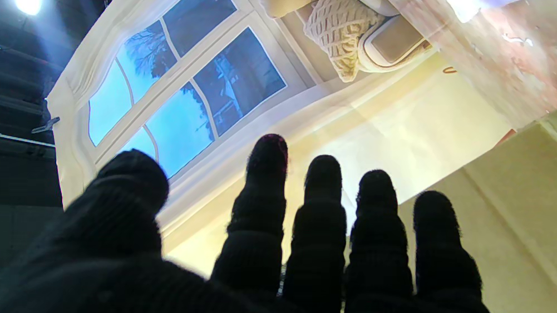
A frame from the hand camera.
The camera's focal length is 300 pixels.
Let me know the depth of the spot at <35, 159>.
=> About 275.9 cm.
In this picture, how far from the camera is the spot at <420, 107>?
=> About 59.2 cm.
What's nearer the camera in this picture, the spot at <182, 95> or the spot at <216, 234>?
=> The spot at <216, 234>.
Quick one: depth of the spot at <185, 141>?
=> About 80.4 cm.
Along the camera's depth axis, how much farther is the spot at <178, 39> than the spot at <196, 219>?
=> About 14.7 cm.
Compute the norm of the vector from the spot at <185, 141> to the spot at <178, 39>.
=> About 31.2 cm.
